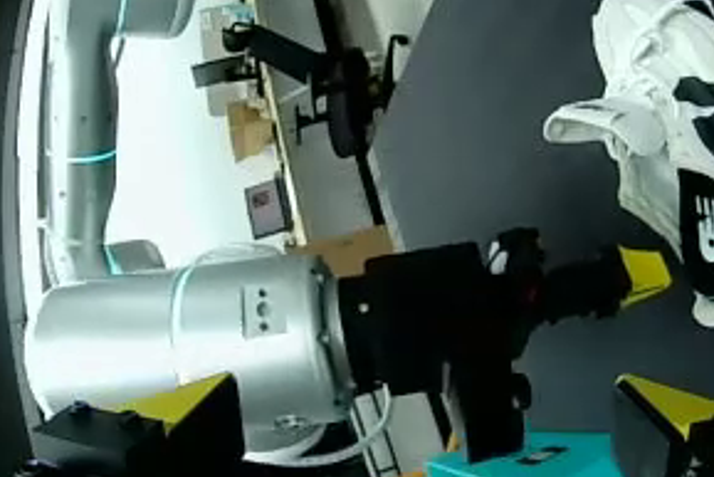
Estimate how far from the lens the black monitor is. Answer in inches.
132.5 inches
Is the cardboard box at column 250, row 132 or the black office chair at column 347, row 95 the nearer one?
the black office chair
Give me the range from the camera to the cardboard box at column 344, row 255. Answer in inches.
103.0 inches
